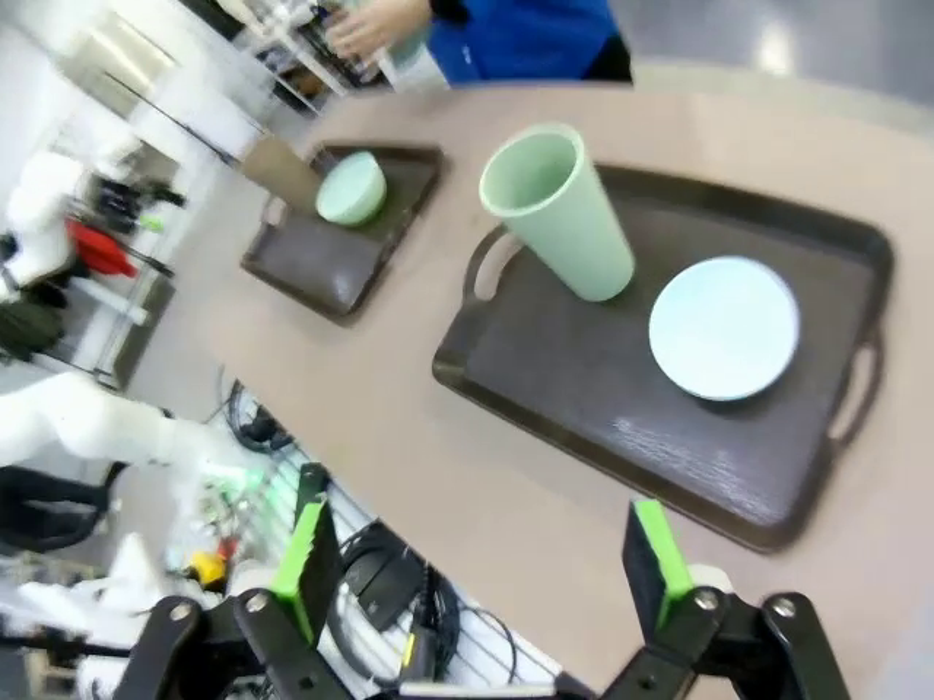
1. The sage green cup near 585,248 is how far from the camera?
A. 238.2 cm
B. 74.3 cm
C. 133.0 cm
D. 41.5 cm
D
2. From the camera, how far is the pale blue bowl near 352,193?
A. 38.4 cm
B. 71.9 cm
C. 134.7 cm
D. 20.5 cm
B
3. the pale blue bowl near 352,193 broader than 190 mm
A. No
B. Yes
A
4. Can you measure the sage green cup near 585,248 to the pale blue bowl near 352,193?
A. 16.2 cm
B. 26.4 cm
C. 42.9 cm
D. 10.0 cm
C
